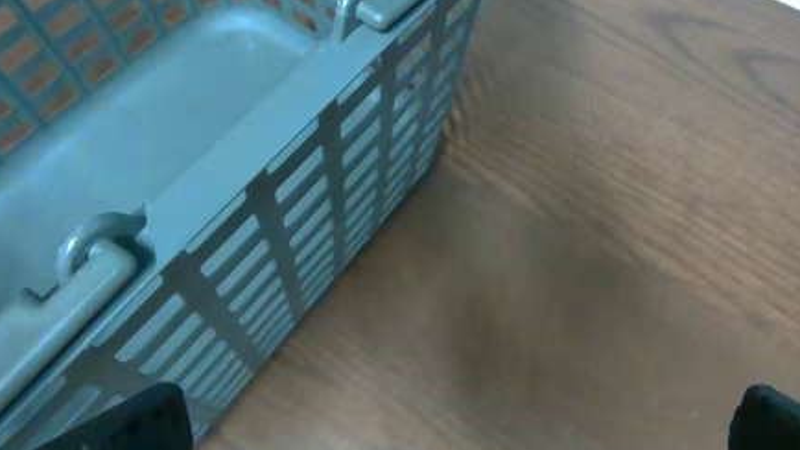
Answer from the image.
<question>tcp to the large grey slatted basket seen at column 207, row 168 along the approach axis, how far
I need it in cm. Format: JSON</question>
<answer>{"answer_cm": 7.7}</answer>
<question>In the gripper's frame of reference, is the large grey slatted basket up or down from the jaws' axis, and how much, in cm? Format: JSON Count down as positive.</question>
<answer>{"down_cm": -1.1}</answer>
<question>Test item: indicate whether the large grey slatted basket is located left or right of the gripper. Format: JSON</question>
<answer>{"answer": "left"}</answer>
